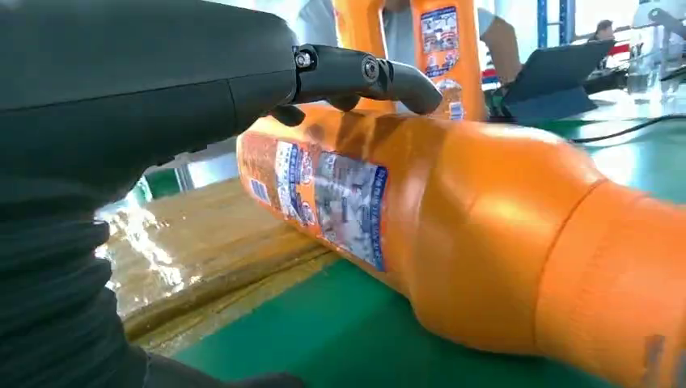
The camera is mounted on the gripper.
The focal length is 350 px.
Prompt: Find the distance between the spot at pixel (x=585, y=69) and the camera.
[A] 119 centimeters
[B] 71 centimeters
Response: B

